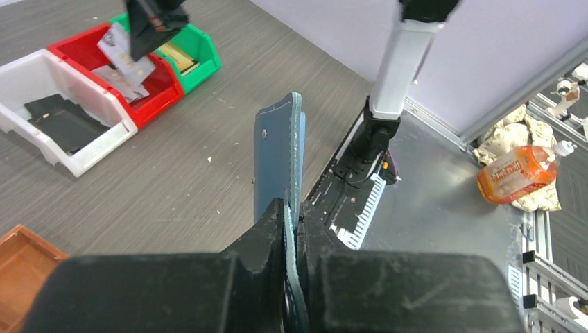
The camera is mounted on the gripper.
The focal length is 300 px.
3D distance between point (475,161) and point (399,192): 326 mm
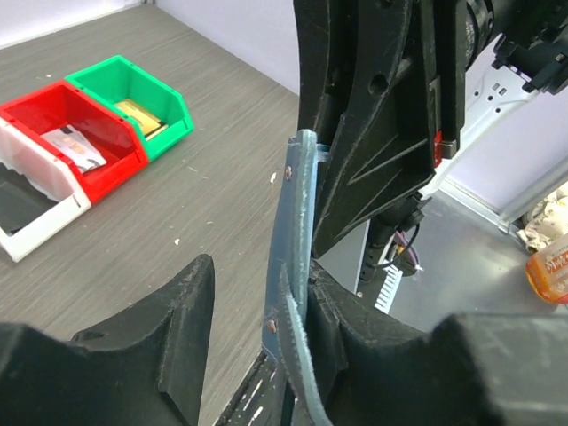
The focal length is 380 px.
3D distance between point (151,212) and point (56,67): 380 mm
